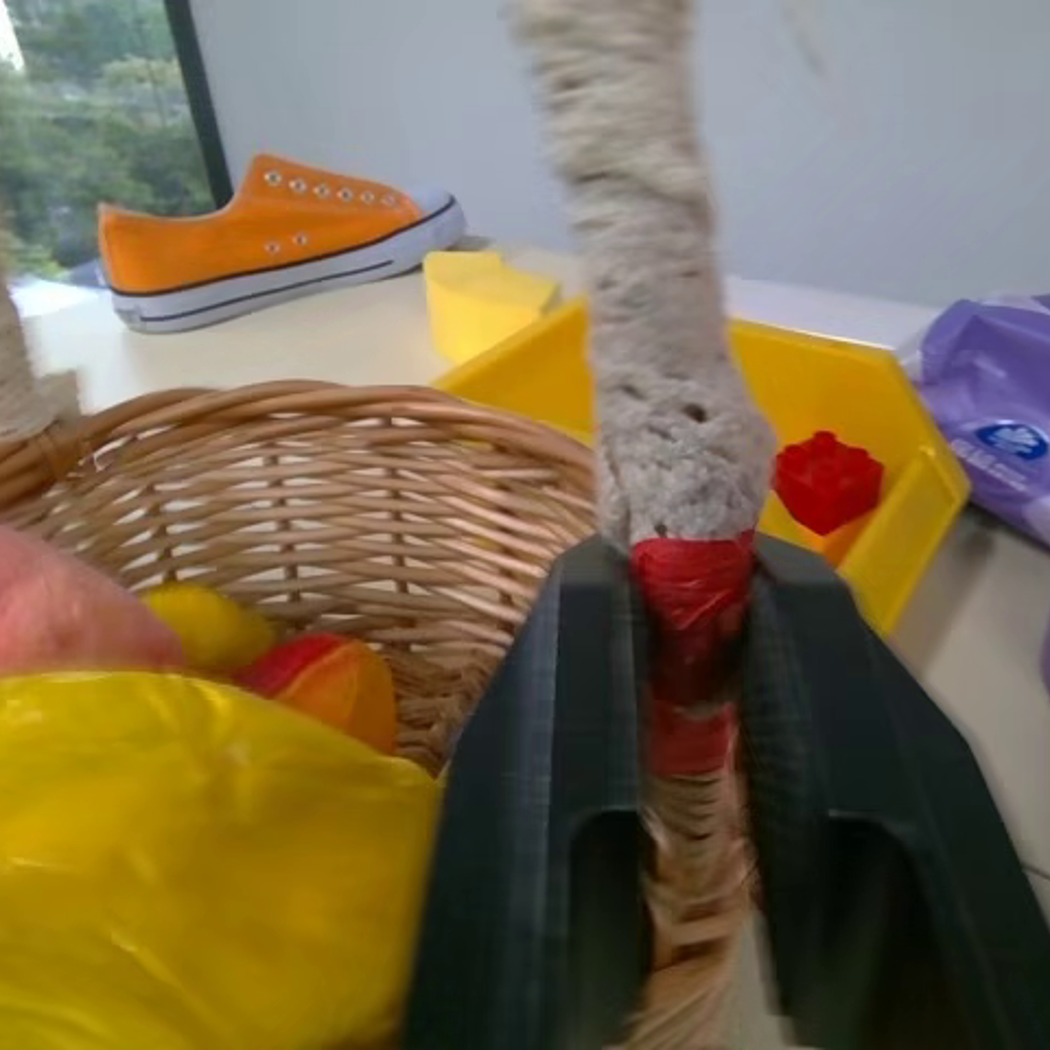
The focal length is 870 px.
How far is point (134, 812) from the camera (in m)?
0.096
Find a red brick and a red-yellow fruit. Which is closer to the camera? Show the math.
Red brick: at (827, 477), depth ≈ 32.4 cm
Red-yellow fruit: at (329, 683), depth ≈ 20.5 cm
Comparison: 20.5 < 32.4
Closer to the camera: red-yellow fruit
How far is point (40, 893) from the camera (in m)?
0.086
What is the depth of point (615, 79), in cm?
7.8
